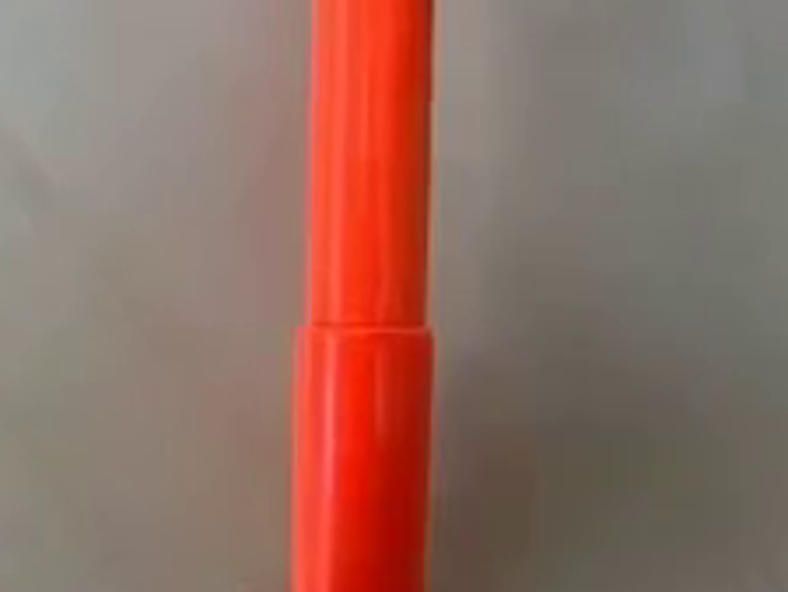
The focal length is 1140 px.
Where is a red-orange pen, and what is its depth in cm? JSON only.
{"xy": [358, 348], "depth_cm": 9.3}
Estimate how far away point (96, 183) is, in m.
0.109
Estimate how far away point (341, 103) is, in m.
0.092
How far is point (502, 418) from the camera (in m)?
0.113
